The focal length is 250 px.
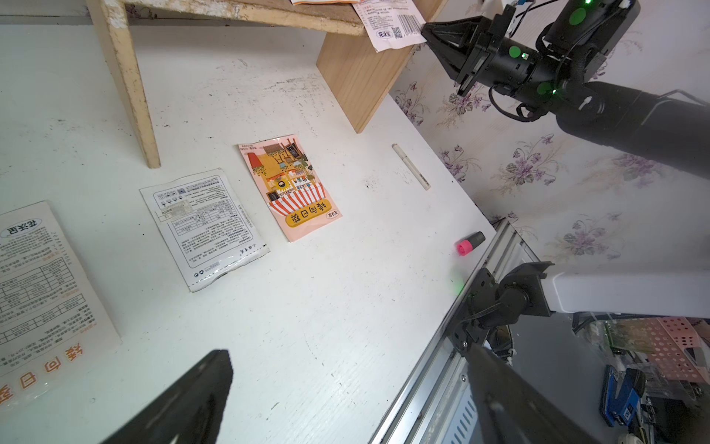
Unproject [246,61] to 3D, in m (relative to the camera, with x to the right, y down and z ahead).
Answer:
(-0.210, -0.297, 0.502)

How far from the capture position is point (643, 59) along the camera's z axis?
1.515 ft

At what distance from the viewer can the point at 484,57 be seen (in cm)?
32.2

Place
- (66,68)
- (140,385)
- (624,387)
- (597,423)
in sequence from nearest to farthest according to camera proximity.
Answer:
1. (140,385)
2. (66,68)
3. (597,423)
4. (624,387)

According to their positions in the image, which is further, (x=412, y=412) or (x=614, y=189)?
(x=614, y=189)

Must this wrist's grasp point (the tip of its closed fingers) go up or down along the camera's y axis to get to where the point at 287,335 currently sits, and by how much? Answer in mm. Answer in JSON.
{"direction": "down", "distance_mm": 94}

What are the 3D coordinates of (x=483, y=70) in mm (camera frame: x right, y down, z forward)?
(178, -186, 333)

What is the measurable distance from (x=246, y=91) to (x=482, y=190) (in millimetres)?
654

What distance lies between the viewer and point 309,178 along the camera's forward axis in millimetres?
453

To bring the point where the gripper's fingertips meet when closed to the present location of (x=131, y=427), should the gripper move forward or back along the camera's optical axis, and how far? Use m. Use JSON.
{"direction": "back", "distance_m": 0.036}

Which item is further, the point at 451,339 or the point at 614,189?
the point at 614,189

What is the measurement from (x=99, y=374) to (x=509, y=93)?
22.47 inches

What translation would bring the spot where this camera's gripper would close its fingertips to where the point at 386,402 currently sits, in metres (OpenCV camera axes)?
(0.051, 0.194, 0.258)

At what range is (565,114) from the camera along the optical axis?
1.026 feet

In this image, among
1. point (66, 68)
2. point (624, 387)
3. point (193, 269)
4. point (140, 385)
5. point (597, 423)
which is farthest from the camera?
point (624, 387)

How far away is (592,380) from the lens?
1.894 feet

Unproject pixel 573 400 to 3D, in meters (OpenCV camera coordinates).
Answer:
(0.468, 0.355, 0.521)

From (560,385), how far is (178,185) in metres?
0.793

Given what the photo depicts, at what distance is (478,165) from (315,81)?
490mm

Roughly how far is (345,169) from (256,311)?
0.295 meters

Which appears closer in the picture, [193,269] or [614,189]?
[193,269]

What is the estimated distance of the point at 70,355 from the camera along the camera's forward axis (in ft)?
0.778

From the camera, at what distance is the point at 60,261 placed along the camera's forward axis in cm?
26.0

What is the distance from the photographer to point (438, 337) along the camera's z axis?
0.440 metres

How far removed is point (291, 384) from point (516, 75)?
472 mm

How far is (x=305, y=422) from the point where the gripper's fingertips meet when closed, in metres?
0.280

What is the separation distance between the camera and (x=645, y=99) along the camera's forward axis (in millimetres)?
268
